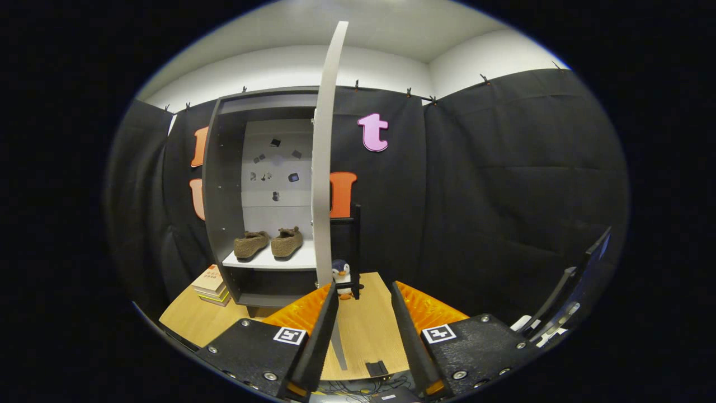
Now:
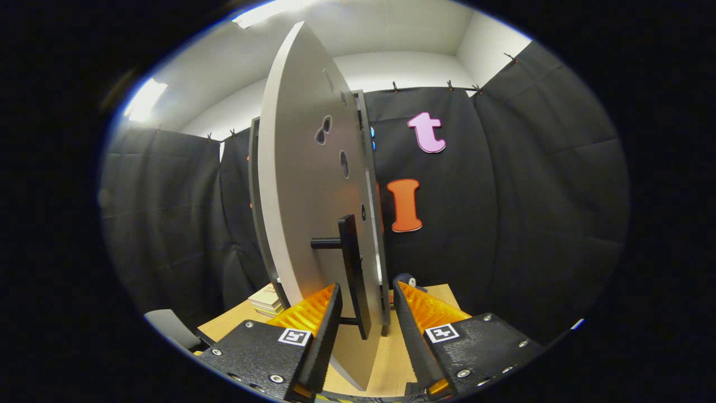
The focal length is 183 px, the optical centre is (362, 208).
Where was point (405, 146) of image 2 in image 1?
[350, 142]
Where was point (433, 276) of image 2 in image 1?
[362, 263]
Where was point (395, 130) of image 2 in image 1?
[344, 125]
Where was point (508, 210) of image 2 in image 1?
[435, 210]
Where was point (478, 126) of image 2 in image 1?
[423, 133]
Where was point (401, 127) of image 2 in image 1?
[350, 124]
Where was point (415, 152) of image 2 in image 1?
[359, 148]
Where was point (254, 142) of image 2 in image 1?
[215, 121]
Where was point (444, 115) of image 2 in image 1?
[394, 119]
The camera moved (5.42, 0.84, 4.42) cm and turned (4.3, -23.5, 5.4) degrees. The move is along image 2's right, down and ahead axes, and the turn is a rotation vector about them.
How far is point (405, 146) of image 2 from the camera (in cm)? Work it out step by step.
In image 1: (350, 142)
Lens distortion: too large to triangulate
Depth by eye ≈ 74.0 cm
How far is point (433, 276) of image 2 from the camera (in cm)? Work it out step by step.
In image 1: (362, 263)
Lens distortion: too large to triangulate
Depth by eye ≈ 76.7 cm
